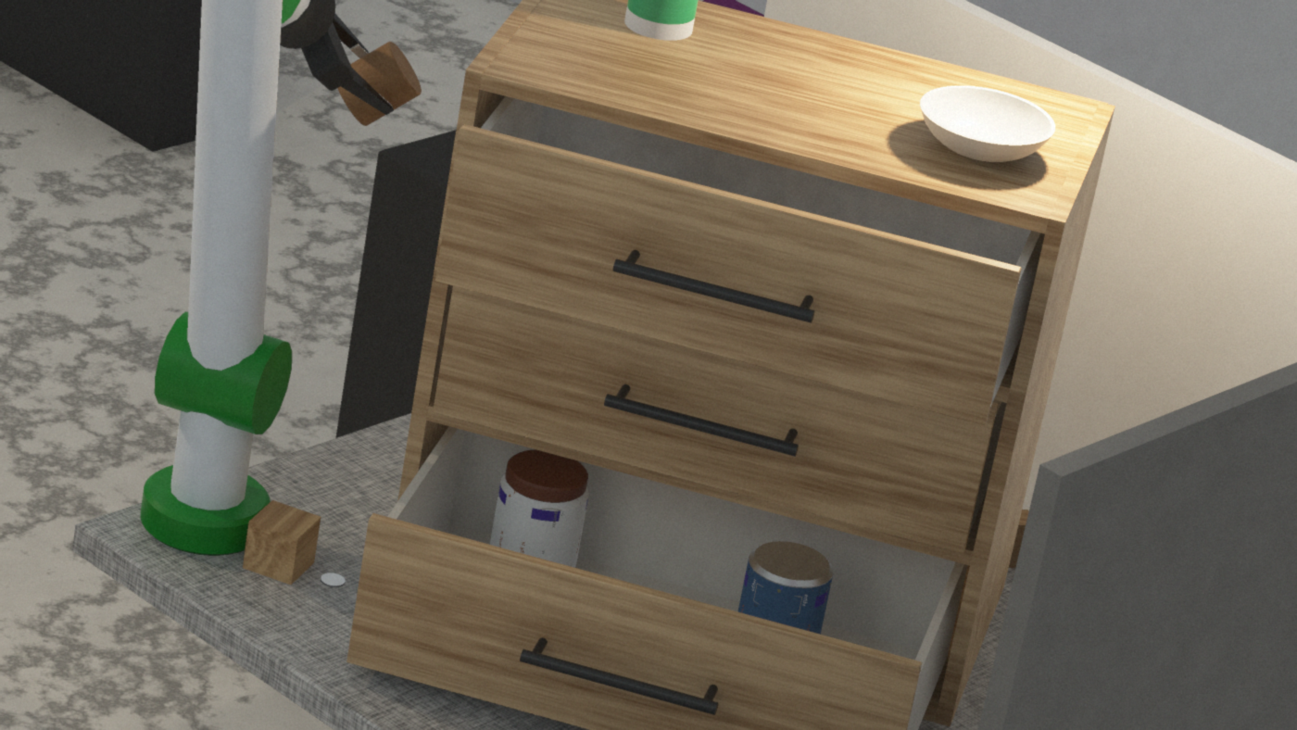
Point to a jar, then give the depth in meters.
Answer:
(541, 507), 3.841 meters

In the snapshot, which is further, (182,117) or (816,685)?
(182,117)

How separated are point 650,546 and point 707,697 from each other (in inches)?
12.65

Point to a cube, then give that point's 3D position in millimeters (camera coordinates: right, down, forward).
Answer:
(282, 542), at (-320, 155, 3857)

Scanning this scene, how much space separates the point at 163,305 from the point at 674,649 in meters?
2.538

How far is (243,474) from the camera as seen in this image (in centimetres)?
389.7

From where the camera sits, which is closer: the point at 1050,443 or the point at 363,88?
the point at 363,88

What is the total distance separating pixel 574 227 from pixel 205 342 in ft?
1.235

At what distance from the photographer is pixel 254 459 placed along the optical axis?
225.65 inches

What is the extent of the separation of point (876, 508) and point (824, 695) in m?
0.197

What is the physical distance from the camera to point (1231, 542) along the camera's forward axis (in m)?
3.329

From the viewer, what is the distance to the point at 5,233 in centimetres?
619.2

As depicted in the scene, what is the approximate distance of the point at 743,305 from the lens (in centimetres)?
359.3

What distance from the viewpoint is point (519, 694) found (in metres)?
3.711

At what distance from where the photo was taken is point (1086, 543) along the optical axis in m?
3.163

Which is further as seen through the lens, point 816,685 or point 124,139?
point 124,139

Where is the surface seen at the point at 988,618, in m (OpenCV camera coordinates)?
(0.306, 0.228, 3.980)

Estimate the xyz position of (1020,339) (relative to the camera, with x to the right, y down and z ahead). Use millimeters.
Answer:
(318, -22, 3780)

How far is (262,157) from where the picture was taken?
145.74 inches
